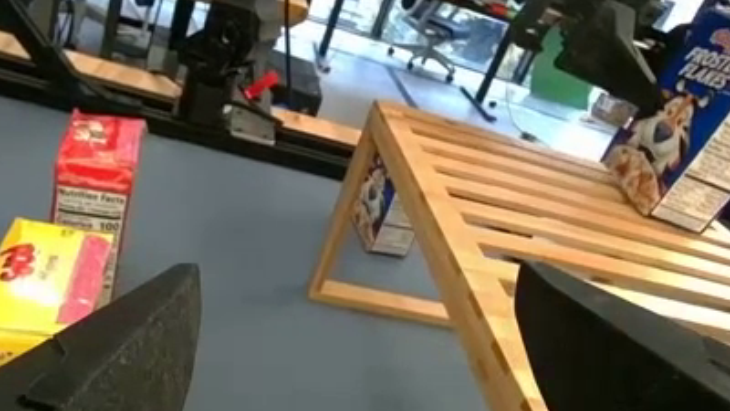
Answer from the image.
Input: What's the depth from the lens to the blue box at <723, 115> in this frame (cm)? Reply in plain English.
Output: It's about 35.6 centimetres away.
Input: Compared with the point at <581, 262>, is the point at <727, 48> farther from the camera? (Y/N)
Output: Y
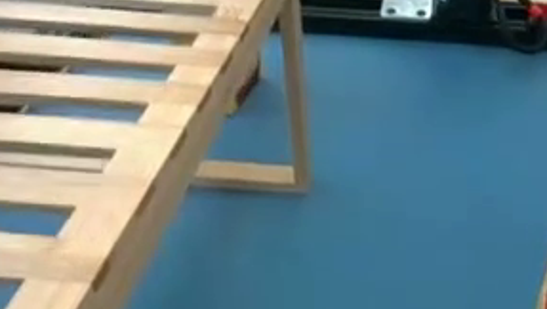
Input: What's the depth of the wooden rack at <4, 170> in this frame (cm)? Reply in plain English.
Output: It's about 19.8 centimetres away.
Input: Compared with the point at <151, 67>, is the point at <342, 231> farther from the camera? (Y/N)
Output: Y
